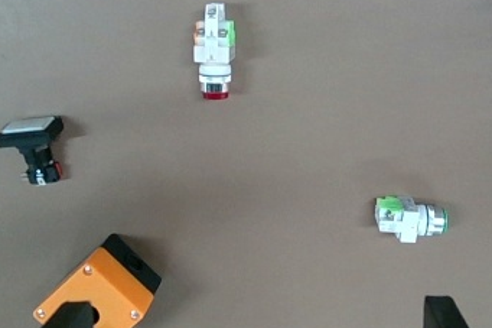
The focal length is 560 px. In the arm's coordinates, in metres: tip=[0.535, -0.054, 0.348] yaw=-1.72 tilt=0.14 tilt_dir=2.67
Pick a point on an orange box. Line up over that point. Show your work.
Orange box: pixel (97, 283)
Where the gripper would land: (303, 82)
Offset right in the image ≈ -0.182 m
Offset up in the image ≈ -0.164 m
Image right, in the arm's axes = (cos(yaw), sin(yaw)) = (cos(-1.72), sin(-1.72)) = (-0.149, -0.989)
Image up, in the arm's axes = (-sin(yaw), cos(yaw)) = (0.989, -0.149)
Move = offset right × image right + offset up × image up = -0.182 × (-0.149, -0.989) + (-0.164) × (0.989, -0.149) = (-0.135, 0.204) m
Target = tip + move = (0.535, -0.054) + (-0.135, 0.204) = (0.400, 0.150) m
Length of the move = √((-0.135)² + 0.204²) = 0.245 m
Already lined up (within 0.02 m)? 0.245 ≥ 0.02, so no
